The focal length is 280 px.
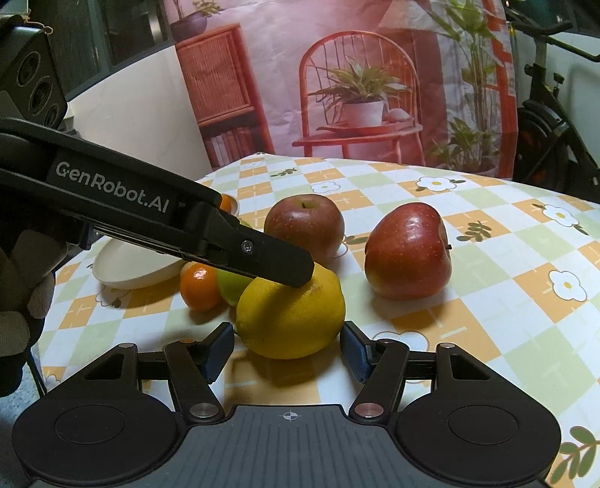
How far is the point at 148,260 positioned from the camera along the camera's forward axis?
0.303m

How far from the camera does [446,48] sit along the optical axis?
2.082 feet

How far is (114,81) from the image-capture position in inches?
34.41

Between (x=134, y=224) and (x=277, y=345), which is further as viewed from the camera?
(x=277, y=345)

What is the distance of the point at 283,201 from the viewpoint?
222 mm

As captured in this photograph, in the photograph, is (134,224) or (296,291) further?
(296,291)

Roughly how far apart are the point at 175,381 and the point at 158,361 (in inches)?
0.75

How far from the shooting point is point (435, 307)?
0.169 m

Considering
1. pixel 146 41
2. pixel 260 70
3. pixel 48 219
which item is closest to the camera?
pixel 48 219

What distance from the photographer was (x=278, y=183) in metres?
0.431

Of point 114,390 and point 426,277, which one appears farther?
point 426,277

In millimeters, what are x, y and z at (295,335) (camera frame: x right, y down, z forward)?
(4, 33, 123)

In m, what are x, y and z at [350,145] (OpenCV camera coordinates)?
(0.211, -0.388, 0.854)

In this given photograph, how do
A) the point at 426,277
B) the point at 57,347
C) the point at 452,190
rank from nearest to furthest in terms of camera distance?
the point at 426,277 < the point at 57,347 < the point at 452,190

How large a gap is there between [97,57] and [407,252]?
1.614m

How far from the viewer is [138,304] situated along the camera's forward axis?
245 millimetres

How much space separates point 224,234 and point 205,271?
0.400 ft

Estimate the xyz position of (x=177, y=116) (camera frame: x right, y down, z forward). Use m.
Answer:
(-0.464, -0.620, 1.012)

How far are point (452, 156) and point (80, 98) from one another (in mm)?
1646

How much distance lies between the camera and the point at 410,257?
0.146m

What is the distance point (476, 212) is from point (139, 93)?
127.7 cm

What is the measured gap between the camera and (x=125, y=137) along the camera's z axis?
3.365 ft

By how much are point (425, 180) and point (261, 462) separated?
1.276 ft
